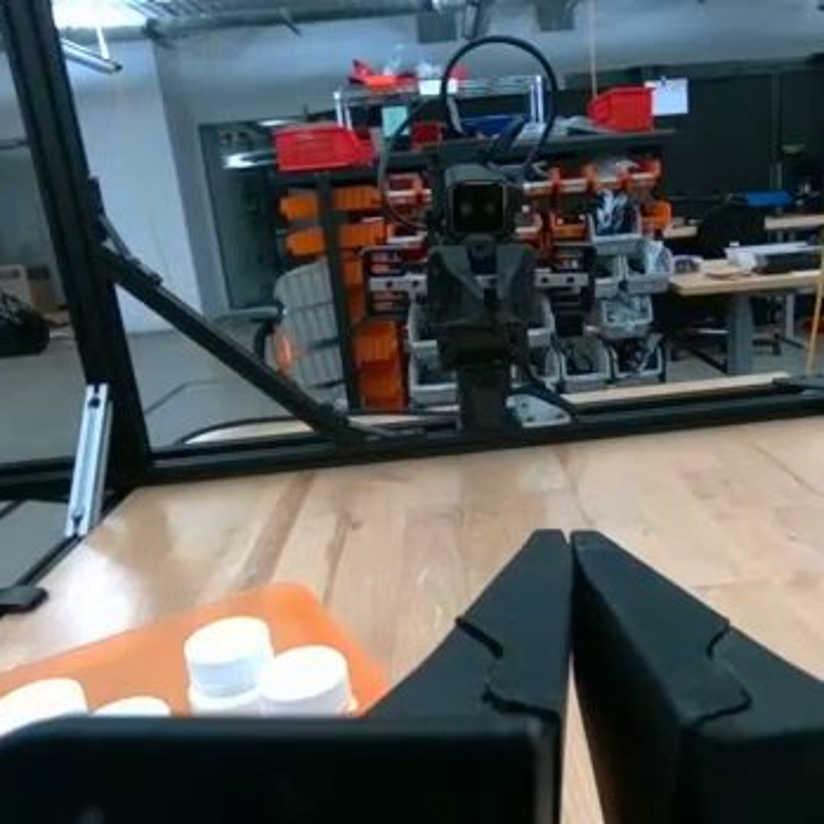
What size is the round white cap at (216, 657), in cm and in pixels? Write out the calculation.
True size ≈ 3.4 cm
Edges: (187, 657), (270, 657)
Size in the image = 270 - 187 = 83 px
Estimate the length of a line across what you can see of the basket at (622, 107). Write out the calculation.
True size ≈ 17.4 cm
Edges: (591, 109), (652, 109)
Size in the image = 652 - 591 = 61 px
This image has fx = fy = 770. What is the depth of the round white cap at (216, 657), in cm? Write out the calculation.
Distance = focal length · true size / size in the image = 770 · 3.4 / 83 = 31.5 cm
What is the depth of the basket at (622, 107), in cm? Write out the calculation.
Distance = focal length · true size / size in the image = 770 · 17.4 / 61 = 219.6 cm
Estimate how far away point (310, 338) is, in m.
2.416
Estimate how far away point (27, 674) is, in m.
0.338
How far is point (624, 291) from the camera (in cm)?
218.3
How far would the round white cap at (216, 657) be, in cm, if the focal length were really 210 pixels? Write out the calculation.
Distance = focal length · true size / size in the image = 210 · 3.4 / 83 = 8.6 cm
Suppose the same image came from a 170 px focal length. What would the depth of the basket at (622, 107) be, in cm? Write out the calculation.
Distance = focal length · true size / size in the image = 170 · 17.4 / 61 = 48.5 cm
